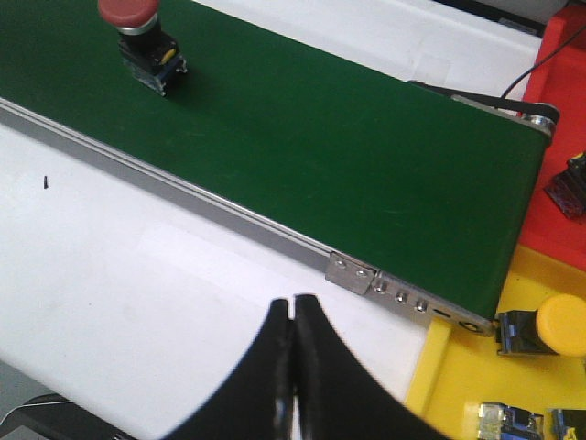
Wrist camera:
**Where is the yellow tray at (458, 386) left-right relative to the gripper fingers, and how far? No need to be exact. Answer in a sentence.**
Measured left/right from the fingertips, the yellow tray at (458, 386) sits 120 millimeters right.

**What advance is still needed to bring the fingertips level with the yellow tray at (458, 386)? No need to be exact. Answer in a sentence.**
The yellow tray at (458, 386) lies ahead of the gripper tips, along the gripper axis, by 163 millimeters.

**quick one: wrist camera frame, up or down for the fingers to point at the yellow tray at (458, 386)
Answer in a sentence.**
To line up on the yellow tray at (458, 386), the camera view shows the gripper should go down.

